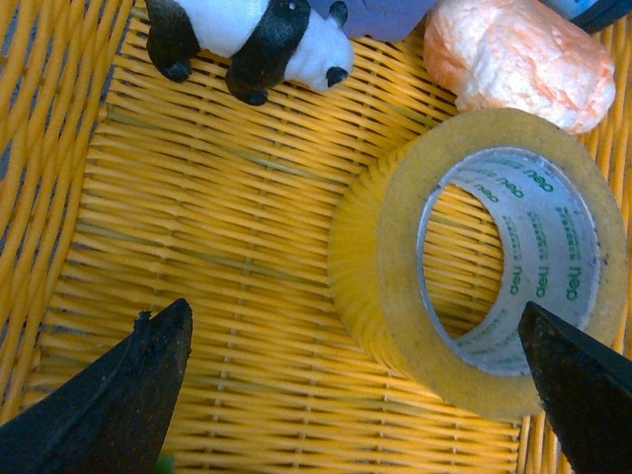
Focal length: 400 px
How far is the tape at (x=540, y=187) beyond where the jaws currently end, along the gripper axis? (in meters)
about 0.067 meters
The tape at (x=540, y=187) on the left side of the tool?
nope
